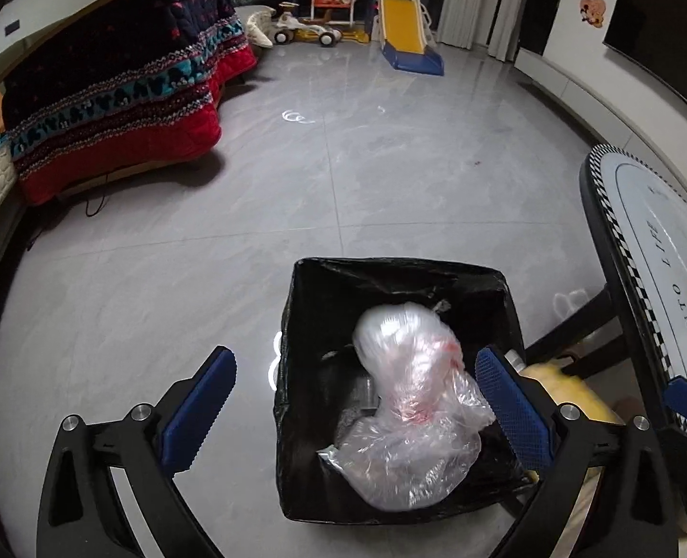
> Work out how far the spot at (569, 141) is from the camera's viewpoint.
1354 mm
> Find which of the spot at (356, 118) and the spot at (488, 276) lies farther from the camera.
the spot at (356, 118)
> Identify the one closer to the camera: the spot at (363, 524) or the black-lined trash bin at (404, 271). If it isn't there, say "n/a".
the spot at (363, 524)
